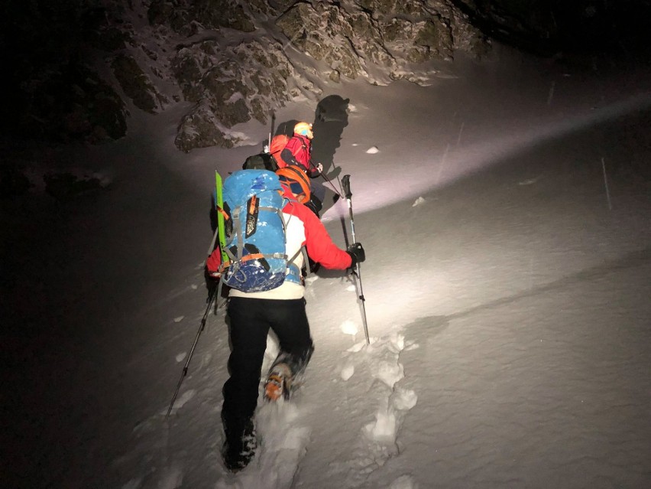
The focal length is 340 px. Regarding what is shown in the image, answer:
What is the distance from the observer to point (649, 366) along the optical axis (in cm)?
207

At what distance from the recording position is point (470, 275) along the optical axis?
386cm

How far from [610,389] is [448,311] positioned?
1.45 metres

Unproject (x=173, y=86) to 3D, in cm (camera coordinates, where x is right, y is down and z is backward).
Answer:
(-702, -728, -1552)

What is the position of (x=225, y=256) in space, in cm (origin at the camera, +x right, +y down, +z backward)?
(-91, 11, -305)

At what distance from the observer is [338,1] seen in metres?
17.1

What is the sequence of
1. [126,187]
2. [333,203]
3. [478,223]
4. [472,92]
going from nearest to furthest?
[478,223]
[333,203]
[126,187]
[472,92]

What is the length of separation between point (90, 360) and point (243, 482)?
3933 mm

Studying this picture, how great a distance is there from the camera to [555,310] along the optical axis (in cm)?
281

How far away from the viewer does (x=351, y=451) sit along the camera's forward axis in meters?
2.41

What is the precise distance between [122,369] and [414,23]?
19.6 metres

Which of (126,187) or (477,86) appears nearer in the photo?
(126,187)

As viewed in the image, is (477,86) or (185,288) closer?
(185,288)

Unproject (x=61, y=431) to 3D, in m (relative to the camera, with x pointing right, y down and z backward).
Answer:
(-3.11, 2.21, -3.96)

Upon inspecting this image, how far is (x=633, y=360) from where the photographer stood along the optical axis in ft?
7.04

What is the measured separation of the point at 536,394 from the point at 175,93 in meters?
17.5

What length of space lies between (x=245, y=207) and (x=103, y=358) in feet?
13.3

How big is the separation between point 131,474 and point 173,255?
5465 mm

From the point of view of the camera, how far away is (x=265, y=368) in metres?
3.69

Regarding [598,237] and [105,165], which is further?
[105,165]

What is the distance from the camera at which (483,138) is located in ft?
34.7

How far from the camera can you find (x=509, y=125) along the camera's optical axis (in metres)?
11.4

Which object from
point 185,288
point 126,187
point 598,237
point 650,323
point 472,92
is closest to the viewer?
point 650,323
